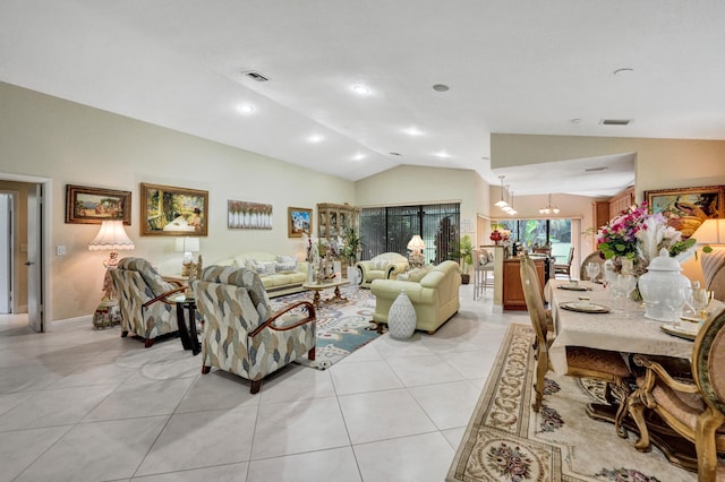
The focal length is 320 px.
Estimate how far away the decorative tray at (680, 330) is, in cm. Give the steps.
Edges: (661, 325), (697, 335)
Real span ≈ 19.7 cm
Span in pixels = sqrt((697 - 661)^2 + (335 - 325)^2) = 37 px
Distance from the camera = focal length * real span / span in pixels = 320 * 19.7 / 37 = 170.4 cm
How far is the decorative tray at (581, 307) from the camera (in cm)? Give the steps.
Edges: (559, 304), (610, 309)
Real span ≈ 35.9 cm
Span in pixels = sqrt((610 - 559)^2 + (309 - 304)^2) = 51 px
Distance from the camera = focal length * real span / span in pixels = 320 * 35.9 / 51 = 225.3 cm
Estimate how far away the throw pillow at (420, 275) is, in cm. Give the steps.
Edges: (408, 272), (430, 270)
Real span ≈ 33.5 cm
Span in pixels = sqrt((430 - 408)^2 + (272 - 270)^2) = 22 px
Distance from the camera = focal length * real span / span in pixels = 320 * 33.5 / 22 = 487.3 cm
